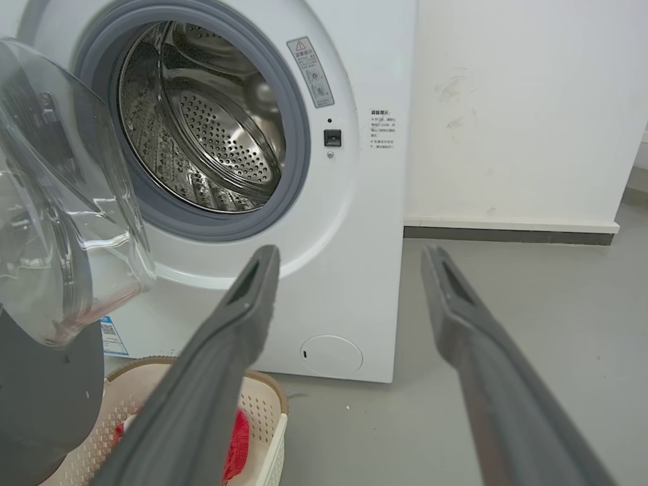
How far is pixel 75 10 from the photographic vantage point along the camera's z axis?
44.9 centimetres

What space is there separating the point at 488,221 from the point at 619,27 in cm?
57.8

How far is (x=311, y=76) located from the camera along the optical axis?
0.44 meters

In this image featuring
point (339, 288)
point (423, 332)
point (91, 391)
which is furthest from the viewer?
point (423, 332)

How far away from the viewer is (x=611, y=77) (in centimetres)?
85.5

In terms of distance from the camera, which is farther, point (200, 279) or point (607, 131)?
point (607, 131)

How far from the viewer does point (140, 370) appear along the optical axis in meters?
0.60

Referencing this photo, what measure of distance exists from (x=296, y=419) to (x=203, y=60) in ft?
2.56

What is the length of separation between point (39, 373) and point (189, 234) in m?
0.37

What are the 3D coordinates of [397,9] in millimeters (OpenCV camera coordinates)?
(78, -249, 372)

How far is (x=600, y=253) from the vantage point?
1045mm

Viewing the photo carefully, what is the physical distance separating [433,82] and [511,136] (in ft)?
0.88

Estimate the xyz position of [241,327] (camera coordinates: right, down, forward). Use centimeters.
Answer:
(-2.0, 2.0, 8.7)

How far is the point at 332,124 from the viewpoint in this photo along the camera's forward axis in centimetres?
46.3

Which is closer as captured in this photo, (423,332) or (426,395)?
(426,395)

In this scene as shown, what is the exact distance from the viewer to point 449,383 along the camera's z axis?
2.318 ft

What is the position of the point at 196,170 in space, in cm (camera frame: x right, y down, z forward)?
(-31.1, -17.7, 89.3)

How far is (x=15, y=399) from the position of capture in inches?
8.77

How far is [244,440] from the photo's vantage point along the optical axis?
55.7 cm

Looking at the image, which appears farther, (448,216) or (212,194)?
(448,216)

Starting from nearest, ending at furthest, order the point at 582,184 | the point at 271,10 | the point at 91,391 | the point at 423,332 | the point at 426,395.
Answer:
the point at 91,391 < the point at 271,10 < the point at 426,395 < the point at 423,332 < the point at 582,184

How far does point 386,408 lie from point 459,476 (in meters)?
0.16

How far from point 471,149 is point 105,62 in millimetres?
874
